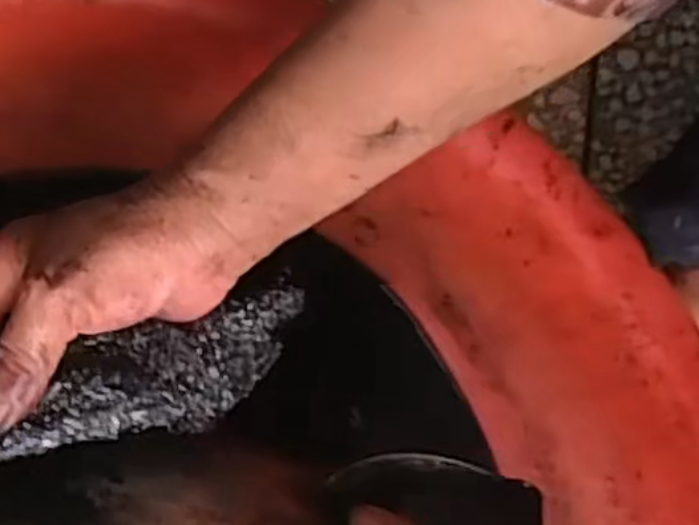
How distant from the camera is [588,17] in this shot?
336 mm

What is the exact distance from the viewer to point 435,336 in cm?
54.4

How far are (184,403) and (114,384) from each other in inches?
1.35

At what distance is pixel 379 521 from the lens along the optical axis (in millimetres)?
329

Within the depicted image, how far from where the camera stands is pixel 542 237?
44.5 centimetres

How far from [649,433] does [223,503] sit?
8.08 inches

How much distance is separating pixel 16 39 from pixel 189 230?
208 mm

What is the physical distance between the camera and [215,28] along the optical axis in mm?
450

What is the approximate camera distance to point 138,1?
1.446ft

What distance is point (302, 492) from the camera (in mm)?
369

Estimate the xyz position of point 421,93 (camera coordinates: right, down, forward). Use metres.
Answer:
(0.023, -0.057, 0.330)

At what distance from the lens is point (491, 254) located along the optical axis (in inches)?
18.58

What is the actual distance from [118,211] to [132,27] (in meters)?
0.177

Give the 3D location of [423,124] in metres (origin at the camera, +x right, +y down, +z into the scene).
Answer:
(0.024, -0.048, 0.339)

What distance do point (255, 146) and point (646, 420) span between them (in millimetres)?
237

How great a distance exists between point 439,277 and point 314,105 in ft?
0.690

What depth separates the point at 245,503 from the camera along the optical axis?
1.160ft

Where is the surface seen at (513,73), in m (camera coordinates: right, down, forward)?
(0.054, -0.065, 0.343)
